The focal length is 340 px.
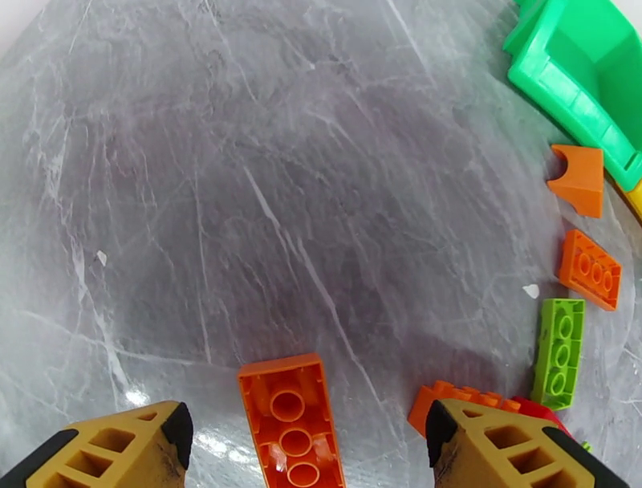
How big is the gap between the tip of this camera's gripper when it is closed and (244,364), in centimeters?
5.3

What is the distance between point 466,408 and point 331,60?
0.168 meters

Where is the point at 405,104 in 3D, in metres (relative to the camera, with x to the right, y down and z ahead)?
(0.049, -0.078, 0.157)

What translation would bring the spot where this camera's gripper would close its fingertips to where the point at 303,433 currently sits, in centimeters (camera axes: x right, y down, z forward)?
(-0.5, 2.0, 2.6)

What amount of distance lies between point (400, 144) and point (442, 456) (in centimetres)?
13.5

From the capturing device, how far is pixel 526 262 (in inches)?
6.05

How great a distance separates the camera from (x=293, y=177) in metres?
0.147

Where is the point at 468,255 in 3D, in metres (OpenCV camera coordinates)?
(0.077, 0.001, 0.151)

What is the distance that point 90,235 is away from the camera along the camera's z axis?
0.136 metres

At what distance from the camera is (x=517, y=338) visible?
149 mm

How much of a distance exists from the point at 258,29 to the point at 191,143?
80 millimetres

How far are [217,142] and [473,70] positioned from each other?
159 millimetres

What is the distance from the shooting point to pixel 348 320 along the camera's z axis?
143mm

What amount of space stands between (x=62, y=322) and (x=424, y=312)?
177mm

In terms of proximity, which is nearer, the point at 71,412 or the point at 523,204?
the point at 71,412

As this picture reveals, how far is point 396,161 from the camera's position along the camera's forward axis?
152 mm

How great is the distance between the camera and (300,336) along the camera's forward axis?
140mm

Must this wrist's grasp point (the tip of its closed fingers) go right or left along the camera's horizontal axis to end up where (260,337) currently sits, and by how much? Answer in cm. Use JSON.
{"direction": "left", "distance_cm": 2.4}

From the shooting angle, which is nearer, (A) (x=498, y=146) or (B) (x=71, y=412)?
(B) (x=71, y=412)

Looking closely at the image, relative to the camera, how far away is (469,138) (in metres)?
0.158

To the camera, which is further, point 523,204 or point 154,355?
point 523,204

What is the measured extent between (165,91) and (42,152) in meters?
0.084

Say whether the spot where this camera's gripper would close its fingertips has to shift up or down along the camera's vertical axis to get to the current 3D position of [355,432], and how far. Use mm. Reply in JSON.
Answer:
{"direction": "down", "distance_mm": 33}

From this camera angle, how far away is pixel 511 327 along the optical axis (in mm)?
149

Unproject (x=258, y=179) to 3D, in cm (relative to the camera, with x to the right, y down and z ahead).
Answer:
(-2.4, -3.3, 14.6)
